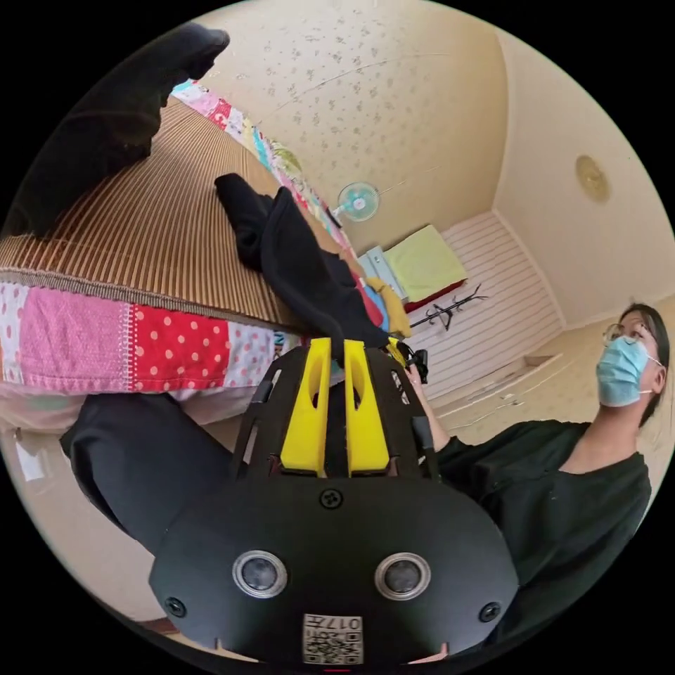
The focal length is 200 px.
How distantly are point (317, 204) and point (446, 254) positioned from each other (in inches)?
89.93

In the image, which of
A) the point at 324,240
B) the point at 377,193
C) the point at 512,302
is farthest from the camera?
the point at 512,302

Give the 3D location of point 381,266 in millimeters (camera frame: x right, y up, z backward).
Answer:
(662, 1307, -3122)

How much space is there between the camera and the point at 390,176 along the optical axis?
194.4cm

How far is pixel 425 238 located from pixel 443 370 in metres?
2.342

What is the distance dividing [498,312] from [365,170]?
2.971m

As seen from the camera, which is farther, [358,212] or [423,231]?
[423,231]

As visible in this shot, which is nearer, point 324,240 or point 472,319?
point 324,240

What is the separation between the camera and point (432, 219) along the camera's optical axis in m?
2.802

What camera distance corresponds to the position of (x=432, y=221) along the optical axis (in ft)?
9.379

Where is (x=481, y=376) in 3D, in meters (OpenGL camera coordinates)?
(2.403, -0.540, -2.886)

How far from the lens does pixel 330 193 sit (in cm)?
200.5

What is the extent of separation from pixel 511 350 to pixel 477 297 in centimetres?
109.5

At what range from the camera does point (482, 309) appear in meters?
2.857

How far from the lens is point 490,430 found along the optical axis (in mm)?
1206

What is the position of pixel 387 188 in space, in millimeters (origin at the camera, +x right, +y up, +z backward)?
(614, 2090, -2112)

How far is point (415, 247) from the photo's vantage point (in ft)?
9.906

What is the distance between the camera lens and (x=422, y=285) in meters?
3.032

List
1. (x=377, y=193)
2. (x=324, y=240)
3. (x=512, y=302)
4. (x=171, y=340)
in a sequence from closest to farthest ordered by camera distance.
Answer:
1. (x=171, y=340)
2. (x=324, y=240)
3. (x=377, y=193)
4. (x=512, y=302)

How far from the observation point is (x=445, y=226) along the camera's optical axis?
9.898 ft

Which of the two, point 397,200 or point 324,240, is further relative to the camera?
point 397,200

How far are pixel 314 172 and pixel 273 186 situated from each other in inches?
53.54

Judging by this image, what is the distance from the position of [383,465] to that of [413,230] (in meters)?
3.794
